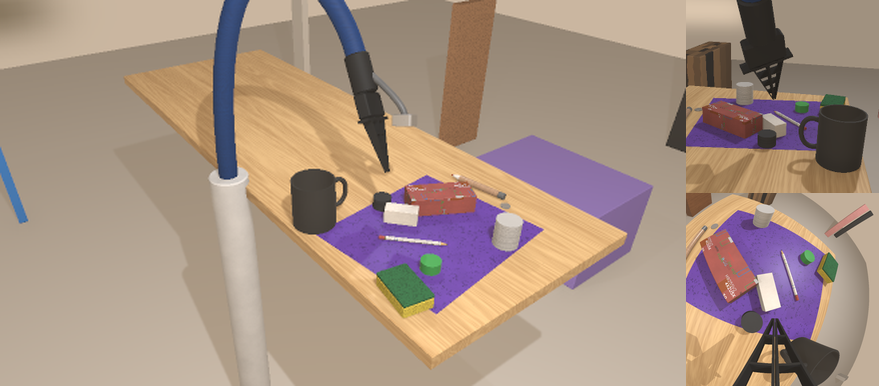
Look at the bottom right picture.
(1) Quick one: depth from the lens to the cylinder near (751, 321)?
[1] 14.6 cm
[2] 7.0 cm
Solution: 1
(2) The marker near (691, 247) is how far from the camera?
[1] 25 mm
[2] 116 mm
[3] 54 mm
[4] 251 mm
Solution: 2
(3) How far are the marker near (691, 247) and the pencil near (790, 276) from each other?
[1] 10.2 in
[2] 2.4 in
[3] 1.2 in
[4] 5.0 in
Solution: 1
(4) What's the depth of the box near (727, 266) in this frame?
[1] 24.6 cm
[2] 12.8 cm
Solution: 2
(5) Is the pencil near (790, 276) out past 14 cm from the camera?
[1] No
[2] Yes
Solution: 2
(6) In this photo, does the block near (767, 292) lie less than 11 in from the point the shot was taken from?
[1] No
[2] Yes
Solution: 2
